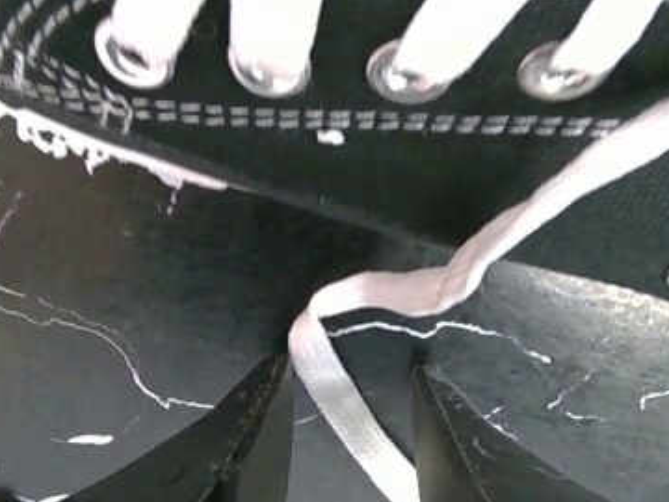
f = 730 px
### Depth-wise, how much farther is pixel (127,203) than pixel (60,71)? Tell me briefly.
Estimated 49 millimeters.

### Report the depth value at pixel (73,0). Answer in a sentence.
I'd estimate 86 millimeters.

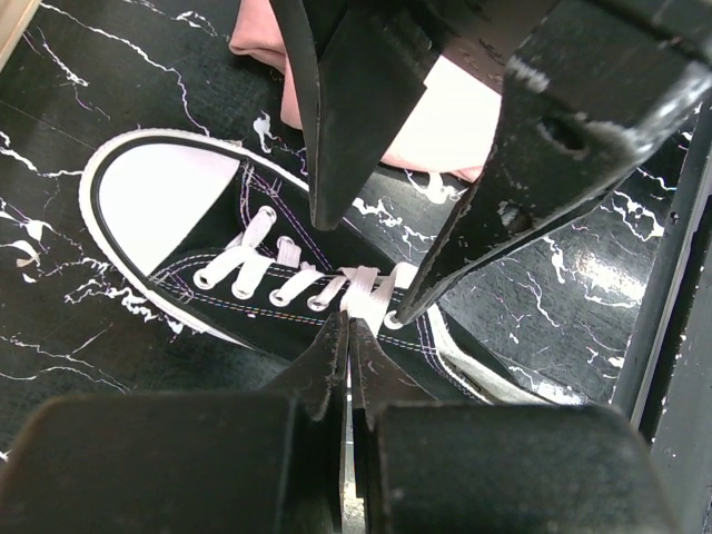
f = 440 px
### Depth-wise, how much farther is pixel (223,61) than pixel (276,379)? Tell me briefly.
Estimated 153 millimeters.

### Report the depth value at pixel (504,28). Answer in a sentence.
I'd estimate 86 millimeters.

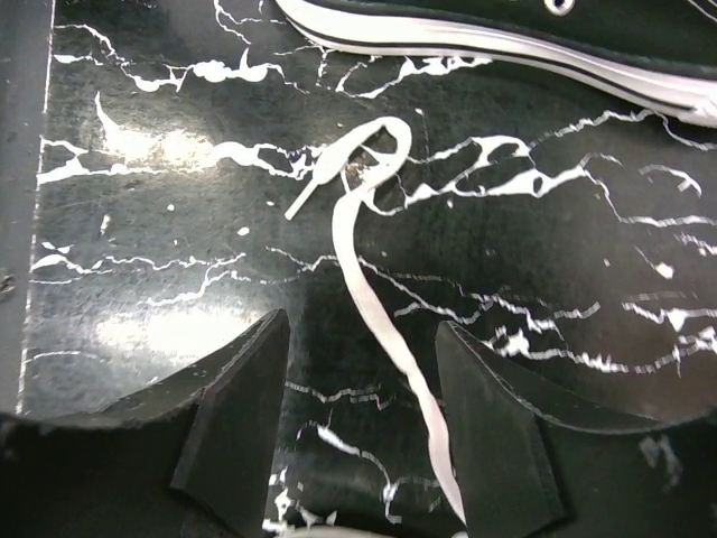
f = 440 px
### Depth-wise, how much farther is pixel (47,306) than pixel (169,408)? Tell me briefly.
Estimated 94 millimeters.

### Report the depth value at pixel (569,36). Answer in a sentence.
I'd estimate 154 millimeters.

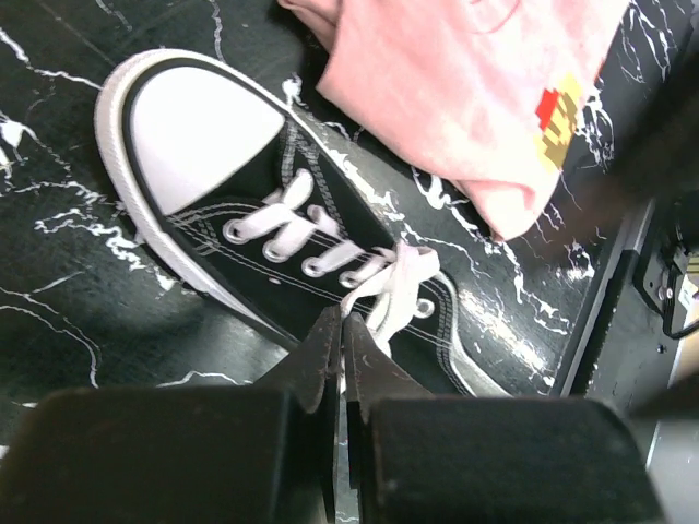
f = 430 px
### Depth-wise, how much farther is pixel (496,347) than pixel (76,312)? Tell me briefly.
Estimated 128 millimeters.

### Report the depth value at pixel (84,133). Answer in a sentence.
I'd estimate 177 millimeters.

